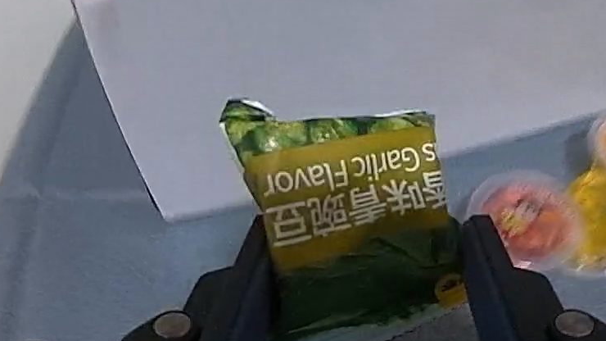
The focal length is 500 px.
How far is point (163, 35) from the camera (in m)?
0.152
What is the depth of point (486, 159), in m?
0.249
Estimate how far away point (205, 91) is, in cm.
17.3
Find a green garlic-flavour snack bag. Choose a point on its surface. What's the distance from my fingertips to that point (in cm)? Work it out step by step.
Where the fingertips would meet: pixel (373, 229), depth ≈ 13.1 cm
Green garlic-flavour snack bag: pixel (349, 194), depth ≈ 11.1 cm
Forward = object depth − fingertip depth = 11.1 − 13.1 = -2.0 cm
Right of the fingertips ≈ -0.5 cm
Down from the fingertips ≈ -1.3 cm
Distance = √(forward² + right² + down²) = √((-2.0)² + (-0.5)² + (-1.3)²) = 2.4 cm
